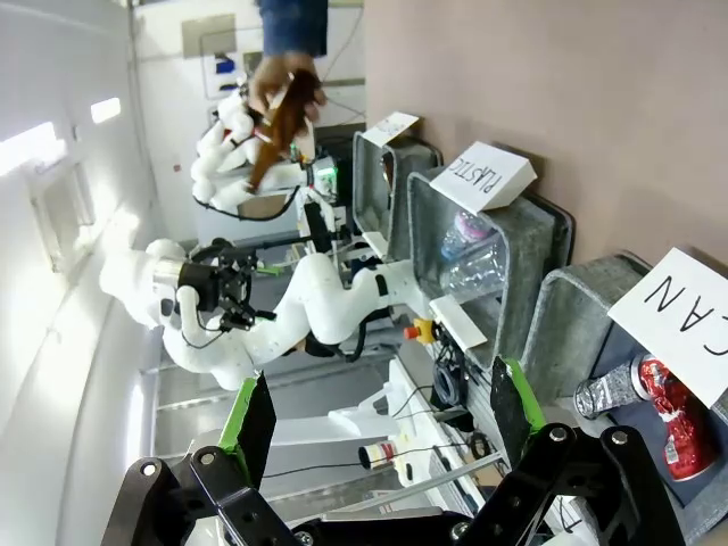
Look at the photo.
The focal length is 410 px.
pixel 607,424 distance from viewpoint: 0.4 m
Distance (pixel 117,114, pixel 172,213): 2.0 m
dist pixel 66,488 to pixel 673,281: 2.7 m
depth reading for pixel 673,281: 0.3 m
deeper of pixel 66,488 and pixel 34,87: pixel 34,87
